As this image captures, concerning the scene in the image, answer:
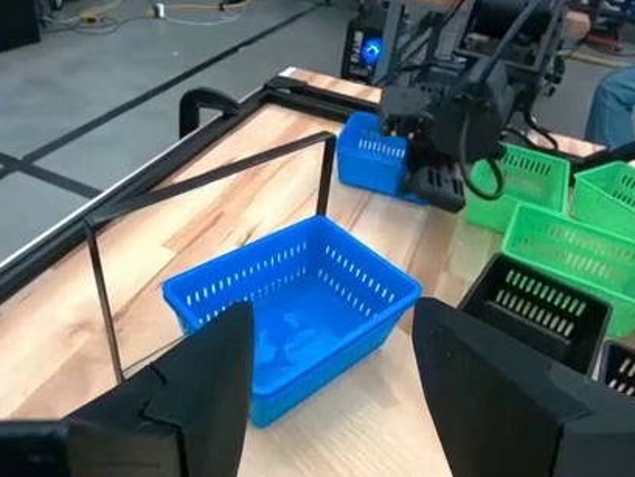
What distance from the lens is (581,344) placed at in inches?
18.88

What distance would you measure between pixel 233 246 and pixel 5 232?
5.045 feet

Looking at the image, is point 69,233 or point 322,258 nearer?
point 322,258

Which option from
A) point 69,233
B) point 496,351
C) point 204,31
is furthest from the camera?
point 204,31

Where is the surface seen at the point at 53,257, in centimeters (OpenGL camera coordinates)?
(-26.5, -1.9, -48.7)

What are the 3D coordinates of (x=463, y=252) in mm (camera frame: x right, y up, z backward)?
(170, -16, -601)

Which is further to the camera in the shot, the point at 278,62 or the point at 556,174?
the point at 278,62

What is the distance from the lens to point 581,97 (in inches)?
124.84

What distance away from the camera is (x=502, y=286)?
52.0 centimetres

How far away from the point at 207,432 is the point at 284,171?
635 mm

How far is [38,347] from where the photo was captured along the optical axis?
1.345 feet

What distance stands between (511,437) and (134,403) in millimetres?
50

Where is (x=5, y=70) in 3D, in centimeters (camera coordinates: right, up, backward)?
(-179.8, 96.6, -275.9)

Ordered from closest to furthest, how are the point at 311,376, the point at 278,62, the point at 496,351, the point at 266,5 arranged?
the point at 496,351 → the point at 311,376 → the point at 278,62 → the point at 266,5

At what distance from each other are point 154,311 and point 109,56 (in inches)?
122.72

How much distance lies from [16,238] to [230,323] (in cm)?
190.3

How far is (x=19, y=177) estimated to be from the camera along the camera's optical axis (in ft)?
6.461

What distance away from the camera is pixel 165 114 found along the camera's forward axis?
2562 millimetres

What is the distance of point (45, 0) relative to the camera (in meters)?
3.230

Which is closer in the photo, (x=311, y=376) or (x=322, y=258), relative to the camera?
(x=311, y=376)

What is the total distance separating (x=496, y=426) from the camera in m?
0.073

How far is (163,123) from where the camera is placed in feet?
8.145

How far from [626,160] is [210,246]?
0.589 m
